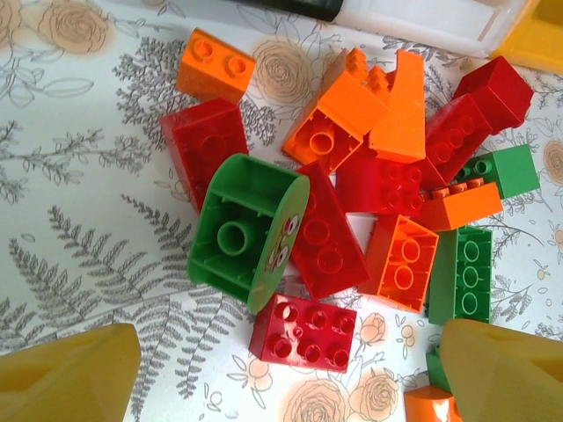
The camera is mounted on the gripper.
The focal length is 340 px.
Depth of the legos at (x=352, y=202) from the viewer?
roughly 19.6 cm
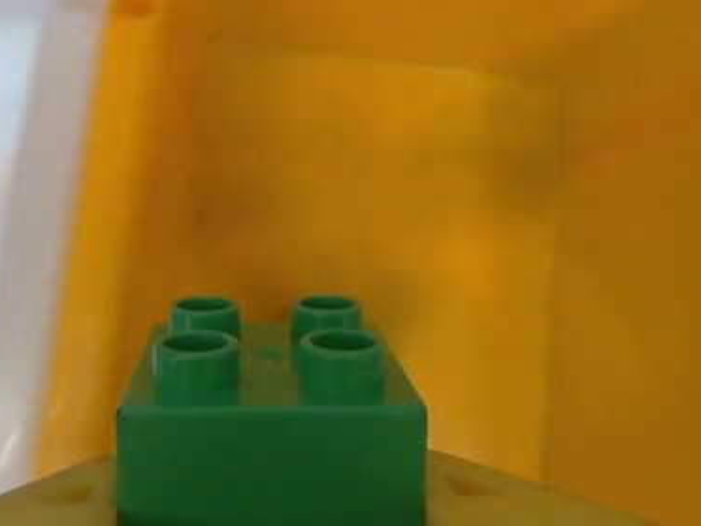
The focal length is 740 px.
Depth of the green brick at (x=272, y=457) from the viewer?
roughly 7.4 cm
